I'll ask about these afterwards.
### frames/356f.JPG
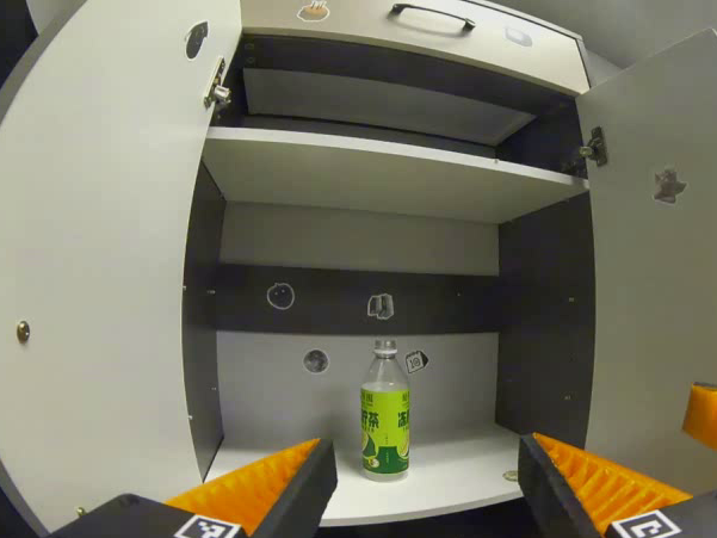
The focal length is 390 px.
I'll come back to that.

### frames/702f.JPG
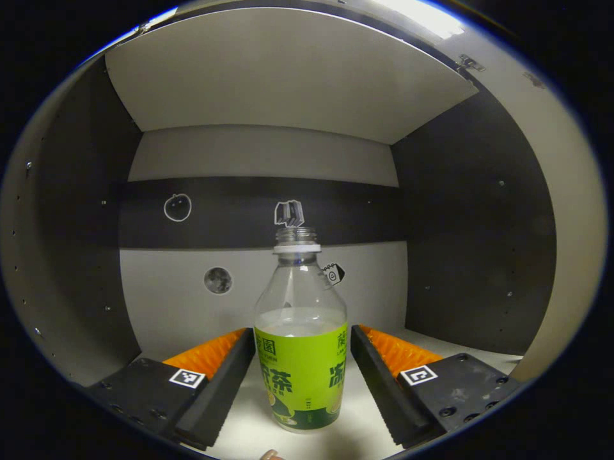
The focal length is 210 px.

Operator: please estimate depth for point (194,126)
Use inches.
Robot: Depth: 11.1 inches.
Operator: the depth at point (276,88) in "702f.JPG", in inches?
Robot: The camera is 8.7 inches from point (276,88) in "702f.JPG".
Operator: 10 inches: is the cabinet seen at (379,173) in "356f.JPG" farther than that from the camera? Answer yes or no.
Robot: yes
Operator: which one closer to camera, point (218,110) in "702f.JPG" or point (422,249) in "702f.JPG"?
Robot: Point (218,110) in "702f.JPG" is the nearer one.
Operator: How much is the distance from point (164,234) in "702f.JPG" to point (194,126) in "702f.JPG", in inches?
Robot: Estimated: 8.8 inches.
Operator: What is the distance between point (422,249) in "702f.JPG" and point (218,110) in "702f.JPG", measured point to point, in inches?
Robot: About 17.2 inches apart.
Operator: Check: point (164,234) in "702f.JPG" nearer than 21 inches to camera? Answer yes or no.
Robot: yes
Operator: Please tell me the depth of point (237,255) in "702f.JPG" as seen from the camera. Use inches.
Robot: Its depth is about 11.1 inches.
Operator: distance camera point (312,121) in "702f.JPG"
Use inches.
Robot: About 12.4 inches.
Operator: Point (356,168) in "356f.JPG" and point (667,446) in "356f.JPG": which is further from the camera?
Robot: point (356,168) in "356f.JPG"
